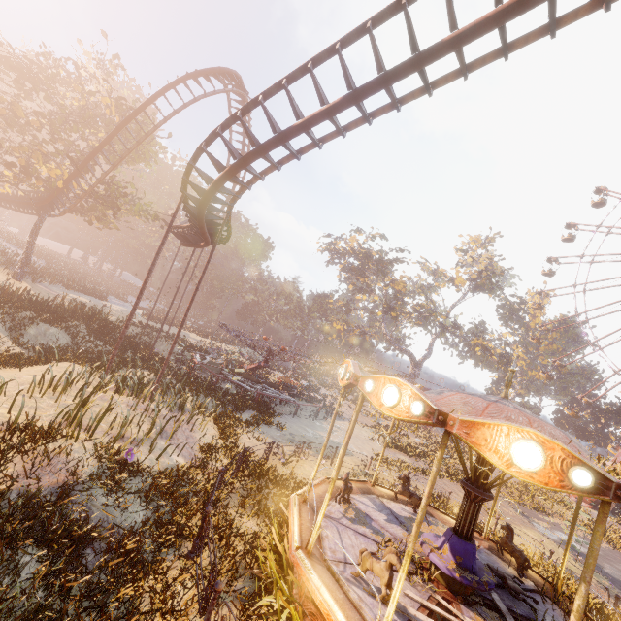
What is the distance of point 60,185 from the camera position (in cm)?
2373

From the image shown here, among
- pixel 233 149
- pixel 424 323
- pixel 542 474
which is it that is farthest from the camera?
pixel 424 323

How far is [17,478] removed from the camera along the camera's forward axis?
6.22m

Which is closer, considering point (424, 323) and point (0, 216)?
point (424, 323)

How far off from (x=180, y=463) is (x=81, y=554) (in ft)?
15.0

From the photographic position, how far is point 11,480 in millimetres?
6137

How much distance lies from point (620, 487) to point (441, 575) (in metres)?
4.98

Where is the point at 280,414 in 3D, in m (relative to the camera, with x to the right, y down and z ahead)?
(-2.02, 7.13, 21.23)

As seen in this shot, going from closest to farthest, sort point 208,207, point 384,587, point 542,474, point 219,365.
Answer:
point 542,474 < point 384,587 < point 208,207 < point 219,365

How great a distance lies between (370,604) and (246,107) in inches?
520

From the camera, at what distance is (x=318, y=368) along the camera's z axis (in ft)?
197

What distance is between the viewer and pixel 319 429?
21.1m

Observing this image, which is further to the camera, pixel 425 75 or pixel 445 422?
pixel 425 75

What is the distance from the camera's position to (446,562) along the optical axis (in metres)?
6.84

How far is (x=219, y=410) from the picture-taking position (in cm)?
1820

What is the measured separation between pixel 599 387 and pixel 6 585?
288ft

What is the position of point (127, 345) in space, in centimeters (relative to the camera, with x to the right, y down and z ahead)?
(-1404, 272, 2383)

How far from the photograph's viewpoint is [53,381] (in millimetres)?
11195

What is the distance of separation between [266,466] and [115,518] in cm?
587

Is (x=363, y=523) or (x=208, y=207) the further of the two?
(x=208, y=207)

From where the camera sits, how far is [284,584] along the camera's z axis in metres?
6.39

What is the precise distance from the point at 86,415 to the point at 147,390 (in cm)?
209

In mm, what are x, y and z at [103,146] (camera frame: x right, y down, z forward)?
(-15106, -11992, 22641)
